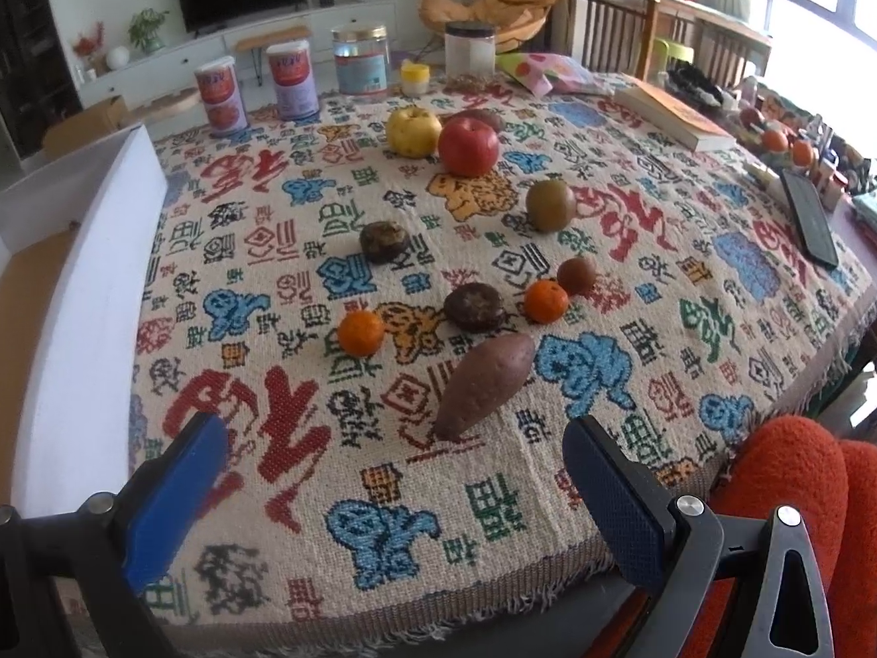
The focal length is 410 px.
<question>In a per-half count of items, which half's total, right or left, does the book add to?</question>
<answer>right</answer>
<question>Pulled directly away from the camera, would the book lead the way ahead of the tapered sweet potato?</question>
<answer>yes</answer>
<question>Looking at this photo, which side of the book holds the tapered sweet potato, right or left?</question>
<answer>left</answer>
<question>Turn the image a quarter turn counterclockwise. Which of the tapered sweet potato or the book would then be further right?</question>
<answer>the tapered sweet potato</answer>
<question>If the gripper always grabs whichever remaining object is closest to the camera, would it grab the book later than the tapered sweet potato?</question>
<answer>yes</answer>
<question>To slide the white cardboard box at pixel column 86, row 324 toward the centre of the photo, which side of it should I push, left or right?</question>
<answer>left</answer>
